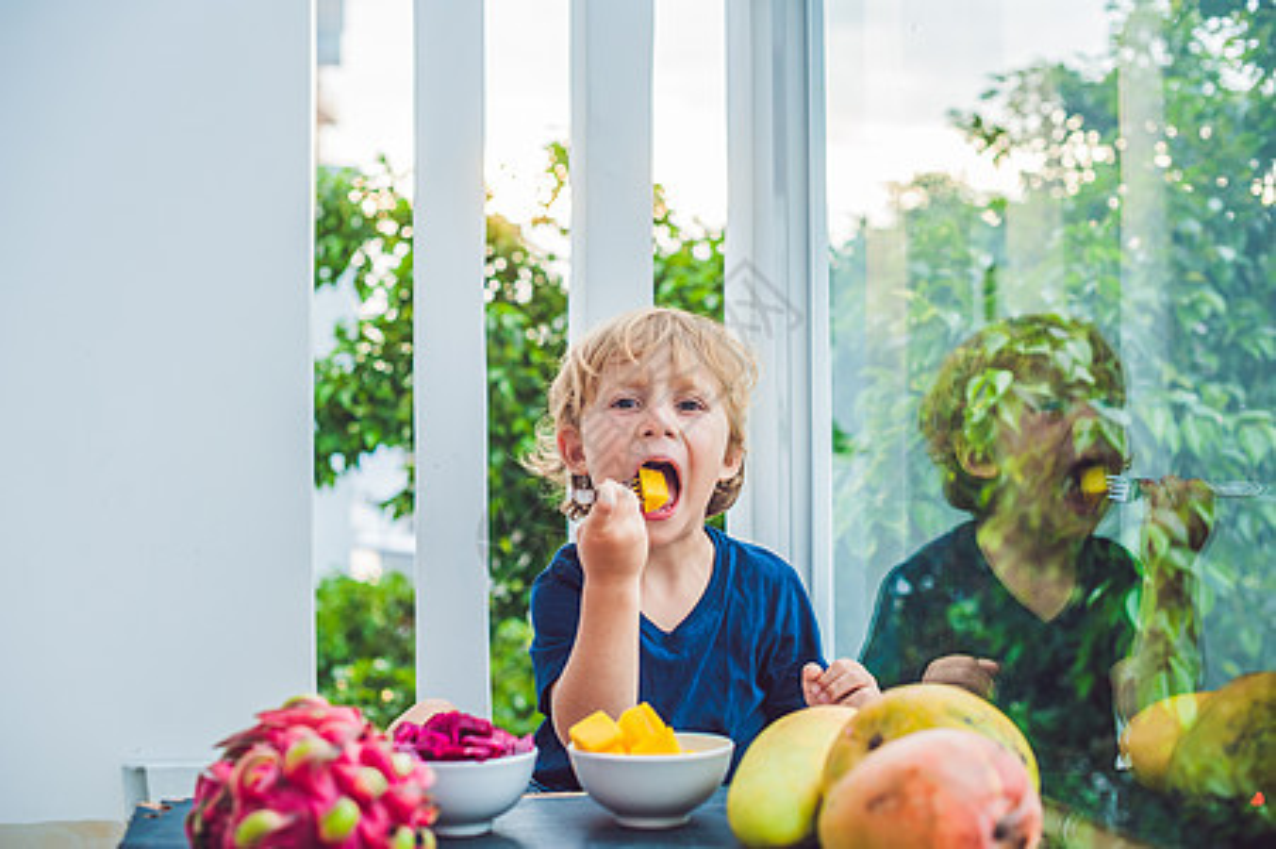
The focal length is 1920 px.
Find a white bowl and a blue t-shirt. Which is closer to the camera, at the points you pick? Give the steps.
White bowl: pixel (654, 779), depth ≈ 123.4 cm
Blue t-shirt: pixel (694, 655), depth ≈ 187.9 cm
Depths: 123.4 < 187.9
Closer: white bowl
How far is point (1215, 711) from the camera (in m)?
1.111
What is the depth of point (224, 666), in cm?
213.7
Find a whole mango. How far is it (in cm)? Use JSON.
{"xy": [923, 717], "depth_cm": 115.3}
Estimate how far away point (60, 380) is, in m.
2.123
